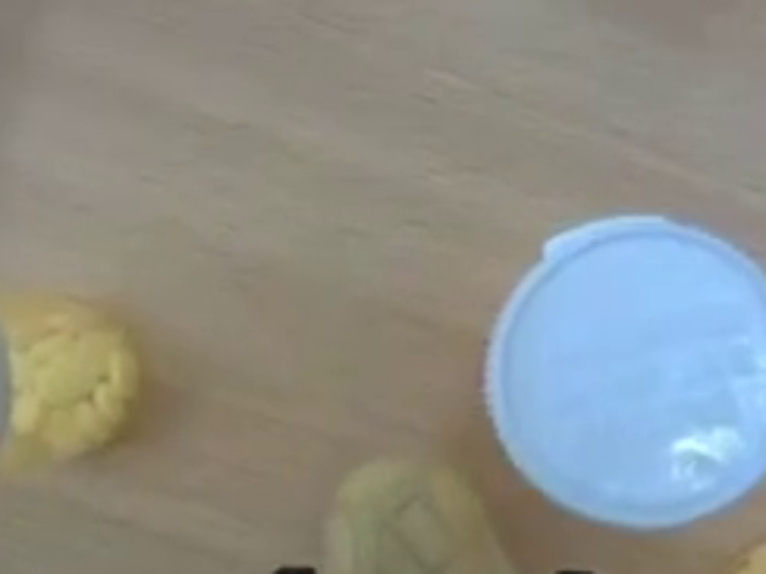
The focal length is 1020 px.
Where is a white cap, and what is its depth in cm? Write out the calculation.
Location: (645, 352)
Endpoints: (596, 520), (692, 231)
Size in the image = √((692 − 596)² + (520 − 231)²) = 305 px
True size ≈ 2.6 cm
Depth = focal length × true size ÷ size in the image = 1020 × 2.6 ÷ 305 = 8.7 cm
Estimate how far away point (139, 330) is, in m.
0.15
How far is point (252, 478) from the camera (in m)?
0.15
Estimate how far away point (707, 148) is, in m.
0.14
